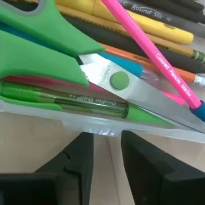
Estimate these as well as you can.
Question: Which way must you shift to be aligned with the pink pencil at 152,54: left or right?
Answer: right

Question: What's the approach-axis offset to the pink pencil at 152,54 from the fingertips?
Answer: 8mm

